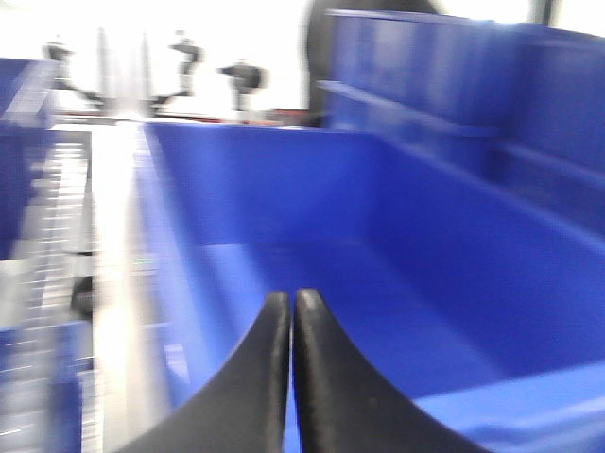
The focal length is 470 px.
Question: Locate an empty blue bin with one point.
Answer: (425, 274)

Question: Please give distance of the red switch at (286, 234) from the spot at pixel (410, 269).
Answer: I don't see a red switch.

Question: Estimate how far from the lens the spot at pixel (249, 241) is.
Answer: around 0.654m

